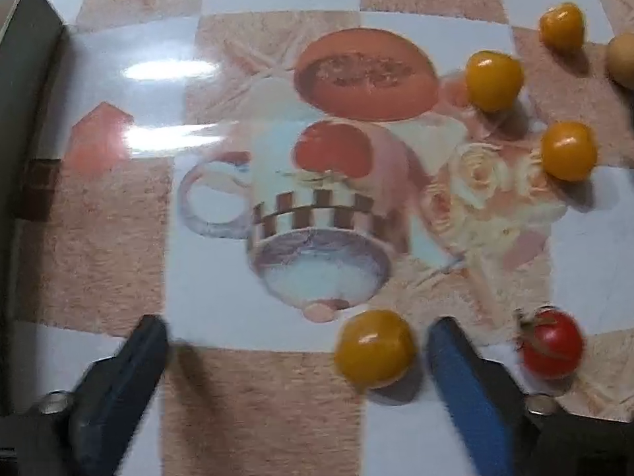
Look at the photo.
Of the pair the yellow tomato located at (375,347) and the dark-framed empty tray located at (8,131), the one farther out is the dark-framed empty tray.
